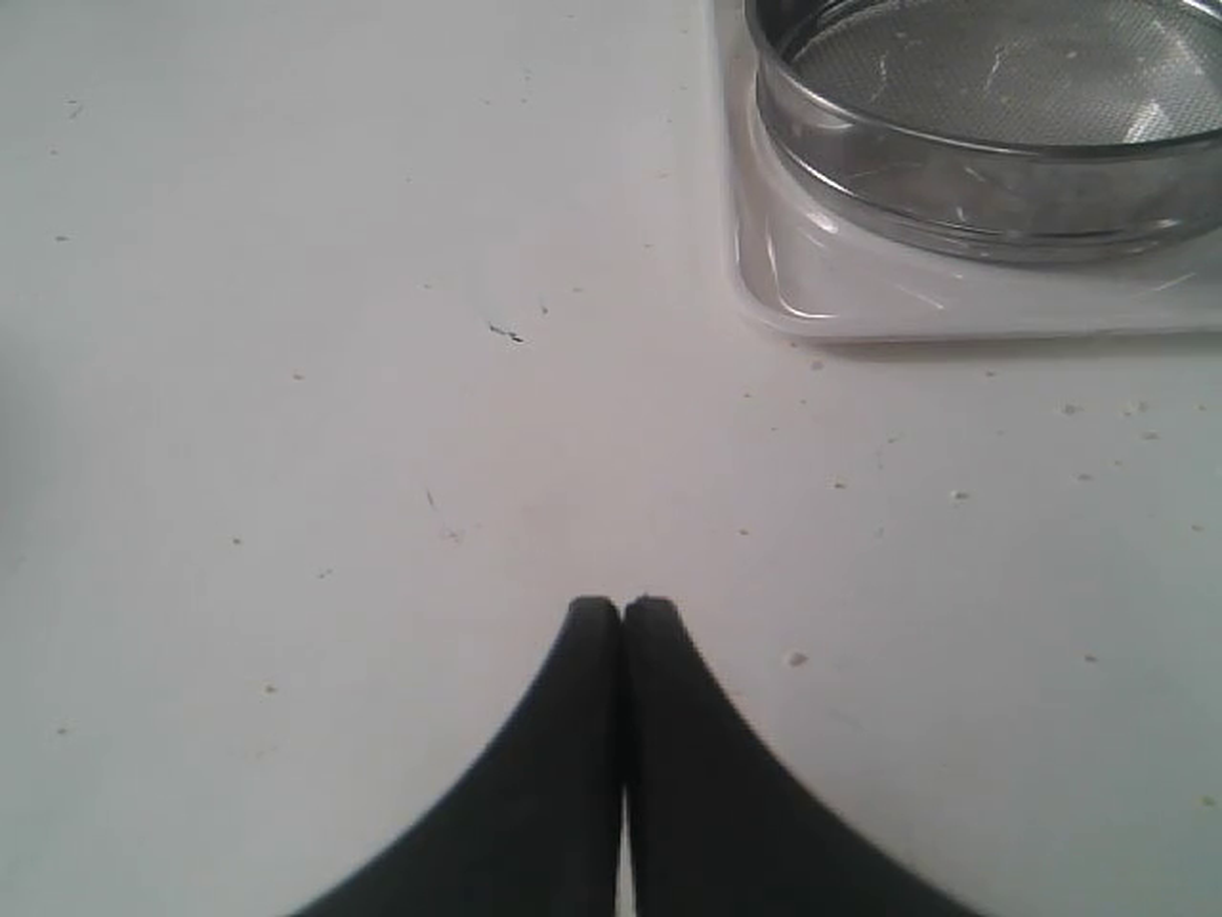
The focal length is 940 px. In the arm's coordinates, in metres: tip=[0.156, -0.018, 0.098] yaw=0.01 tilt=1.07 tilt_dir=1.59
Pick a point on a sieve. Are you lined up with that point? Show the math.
Sieve: pixel (1100, 148)
Going straight down, the gripper lands at: (622, 893)
Gap right in the image ≈ 0.139 m
Gap up in the image ≈ 0.183 m
Image right, in the arm's axes = (cos(yaw), sin(yaw)) = (cos(0.01), sin(0.01)) = (1.000, 0.010)
Image up, in the arm's axes = (-sin(yaw), cos(yaw)) = (-0.010, 1.000)
Move = gap right × image right + gap up × image up = 0.139 × (1.000, 0.010) + 0.183 × (-0.010, 1.000) = (0.137, 0.184) m
New position = tip + move = (0.156, -0.018) + (0.137, 0.184) = (0.293, 0.166) m
Distance to move = √(0.137² + 0.184²) = 0.229 m
Lined up (within 0.02 m)? 0.229 ≥ 0.02, so no
